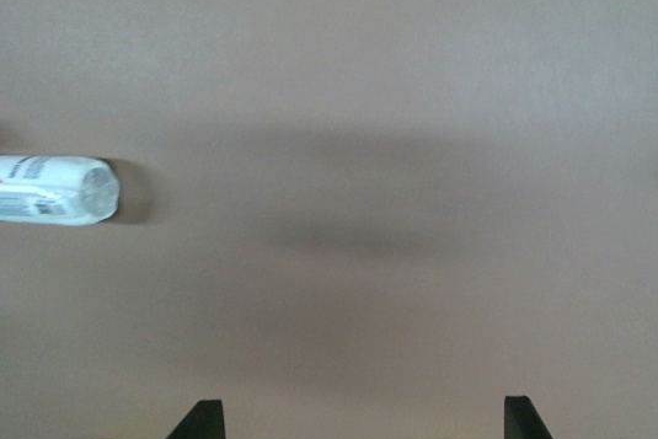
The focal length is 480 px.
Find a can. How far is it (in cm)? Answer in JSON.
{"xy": [54, 191], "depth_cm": 47.1}
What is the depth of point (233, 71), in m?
0.483
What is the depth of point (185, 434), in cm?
12.5
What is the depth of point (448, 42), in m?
0.444
